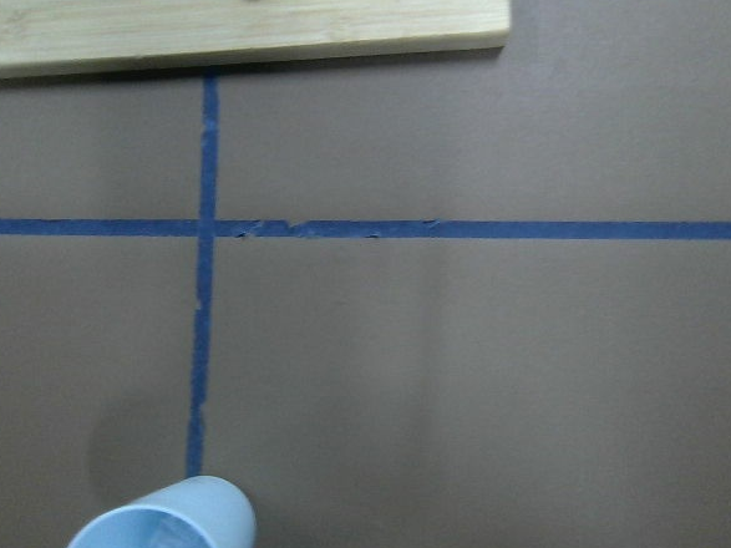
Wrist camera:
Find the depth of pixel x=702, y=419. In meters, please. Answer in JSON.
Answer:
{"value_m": 0.31}
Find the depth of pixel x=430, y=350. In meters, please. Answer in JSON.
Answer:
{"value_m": 0.33}
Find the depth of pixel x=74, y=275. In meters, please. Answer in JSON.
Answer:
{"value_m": 0.34}
